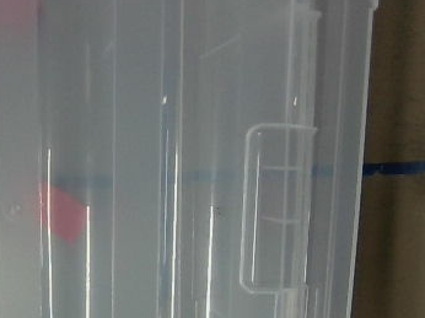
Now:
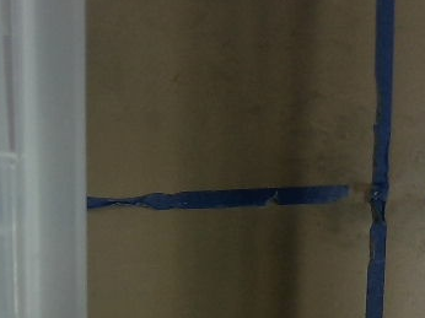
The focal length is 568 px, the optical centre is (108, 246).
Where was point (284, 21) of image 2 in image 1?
[390, 48]
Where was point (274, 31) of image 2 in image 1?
[383, 55]
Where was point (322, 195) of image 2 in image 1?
[413, 168]
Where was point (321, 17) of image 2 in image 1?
[415, 46]
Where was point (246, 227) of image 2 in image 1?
[360, 190]
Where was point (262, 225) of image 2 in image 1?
[371, 189]
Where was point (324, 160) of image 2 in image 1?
[415, 143]
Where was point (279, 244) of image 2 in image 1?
[382, 203]
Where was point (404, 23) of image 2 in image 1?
out of view
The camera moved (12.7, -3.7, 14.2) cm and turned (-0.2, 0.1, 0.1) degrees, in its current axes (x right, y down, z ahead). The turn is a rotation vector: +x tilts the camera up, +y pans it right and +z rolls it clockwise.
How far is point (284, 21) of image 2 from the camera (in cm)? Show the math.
Match in image 1: (390, 48)
Lens distortion: small
With the camera's turn undone = (390, 48) rotated by (0.2, -0.1, -0.1) degrees = (389, 45)
Parallax in x = 389 - 284 = 105 px
Pixels from centre = 389 - 108 = 281 px
Depth = (focal length * move right - pixels from centre * move ahead) / parallax = (568 * 12.7 - 281 * 14.2) / 105 = (7213.6 - 3990.2) / 105 = 3223.4 / 105 = 30.7 cm
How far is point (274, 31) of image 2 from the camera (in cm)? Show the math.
Match in image 1: (383, 55)
Lens distortion: small
With the camera's turn undone = (383, 55) rotated by (0.2, -0.1, -0.1) degrees = (382, 52)
Parallax in x = 382 - 274 = 108 px
Pixels from centre = 382 - 108 = 274 px
Depth = (focal length * move right - pixels from centre * move ahead) / parallax = (568 * 12.7 - 274 * 14.2) / 108 = (7213.6 - 3890.8) / 108 = 3322.8 / 108 = 30.8 cm
